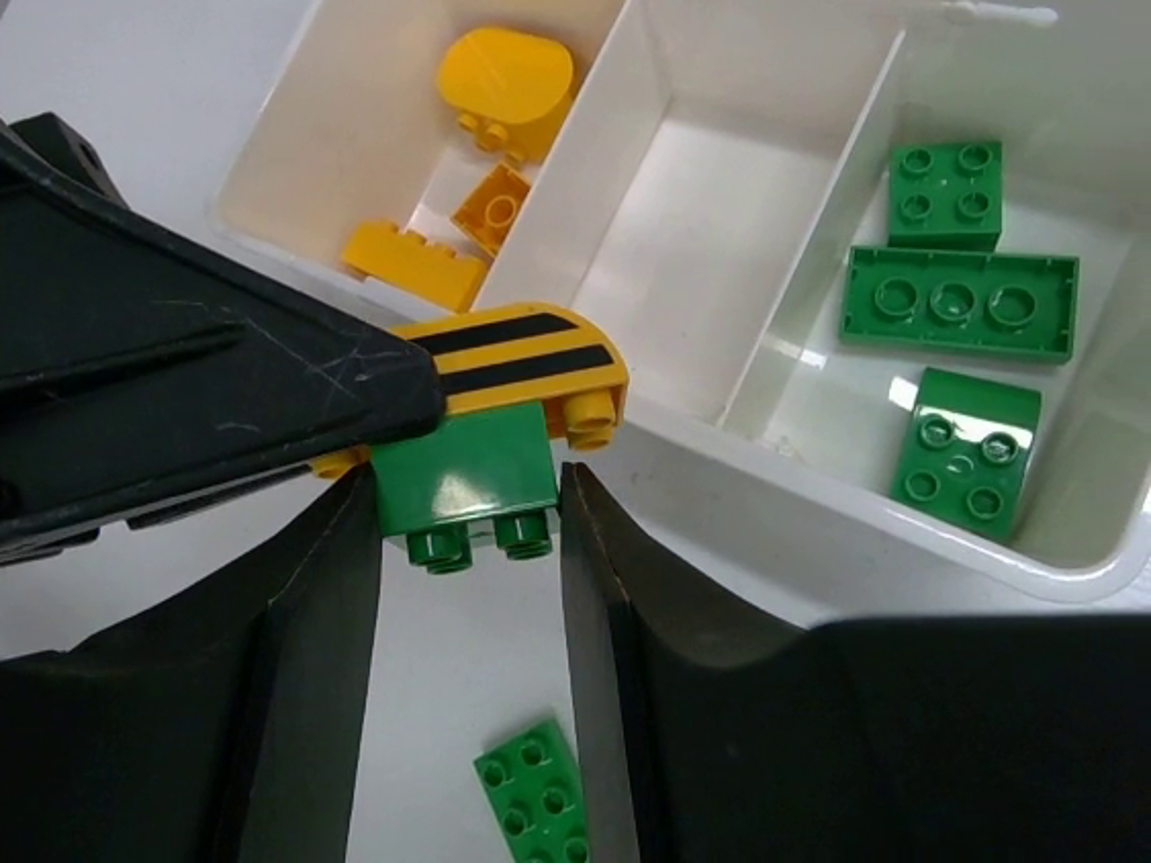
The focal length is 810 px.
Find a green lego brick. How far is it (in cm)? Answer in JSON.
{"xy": [998, 305], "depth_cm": 24.5}
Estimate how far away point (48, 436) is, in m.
0.13
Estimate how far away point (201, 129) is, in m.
0.44
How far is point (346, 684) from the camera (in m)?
0.11
